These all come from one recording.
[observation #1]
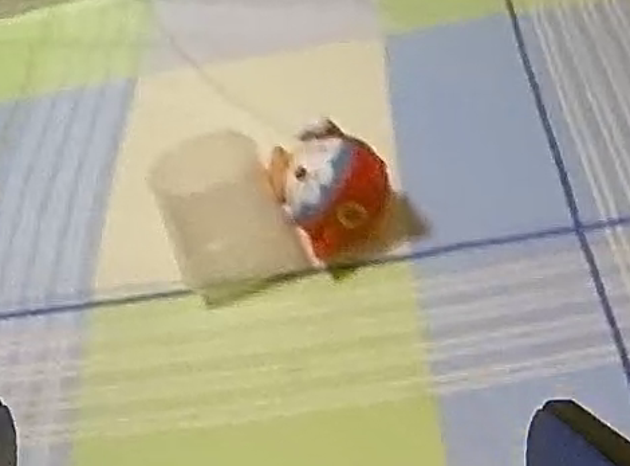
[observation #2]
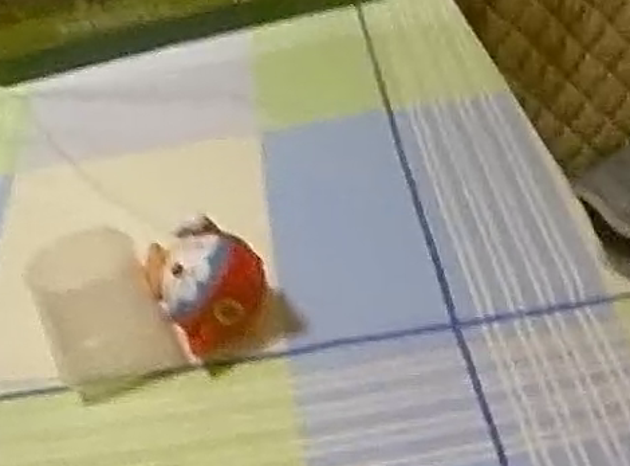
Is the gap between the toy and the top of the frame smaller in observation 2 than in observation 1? no
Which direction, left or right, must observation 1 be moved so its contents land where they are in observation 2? left
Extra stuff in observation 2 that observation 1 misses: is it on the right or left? right
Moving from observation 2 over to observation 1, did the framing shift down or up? down
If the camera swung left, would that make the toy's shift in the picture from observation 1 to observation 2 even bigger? no
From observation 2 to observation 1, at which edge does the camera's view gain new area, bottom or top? bottom
